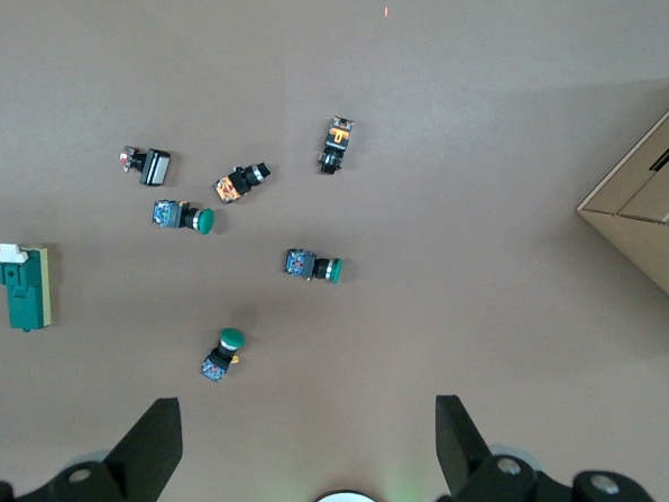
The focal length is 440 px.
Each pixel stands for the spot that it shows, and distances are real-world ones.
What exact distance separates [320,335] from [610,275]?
1.448 feet

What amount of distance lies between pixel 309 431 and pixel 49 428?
0.43 m

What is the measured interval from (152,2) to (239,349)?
20.10 inches

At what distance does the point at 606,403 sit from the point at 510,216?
13.49 inches

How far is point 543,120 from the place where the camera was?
598 millimetres

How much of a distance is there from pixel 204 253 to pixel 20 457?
0.48 metres

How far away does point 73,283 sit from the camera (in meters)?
0.66

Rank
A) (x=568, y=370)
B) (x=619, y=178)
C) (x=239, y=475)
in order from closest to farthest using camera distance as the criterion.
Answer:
(x=619, y=178) → (x=568, y=370) → (x=239, y=475)

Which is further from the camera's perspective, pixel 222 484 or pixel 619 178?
pixel 222 484

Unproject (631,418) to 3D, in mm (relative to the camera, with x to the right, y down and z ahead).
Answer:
(469, 265, 680)

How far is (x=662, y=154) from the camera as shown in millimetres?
529

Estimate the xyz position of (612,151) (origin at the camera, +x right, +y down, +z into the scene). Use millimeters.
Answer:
(392, -141, 603)

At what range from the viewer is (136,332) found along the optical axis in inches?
26.59

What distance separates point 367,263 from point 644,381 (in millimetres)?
472

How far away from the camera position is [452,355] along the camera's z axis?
66.9 cm

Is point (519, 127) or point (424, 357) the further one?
point (424, 357)

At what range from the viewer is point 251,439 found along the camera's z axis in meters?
0.71

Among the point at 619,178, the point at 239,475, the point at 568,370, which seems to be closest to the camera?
the point at 619,178

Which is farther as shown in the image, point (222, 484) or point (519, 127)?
point (222, 484)

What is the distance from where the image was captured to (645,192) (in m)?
0.50

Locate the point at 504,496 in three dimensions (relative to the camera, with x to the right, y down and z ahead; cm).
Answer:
(3.7, 5.3, 9.4)

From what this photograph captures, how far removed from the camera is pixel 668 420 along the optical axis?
26.75 inches

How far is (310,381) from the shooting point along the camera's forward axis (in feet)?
2.24
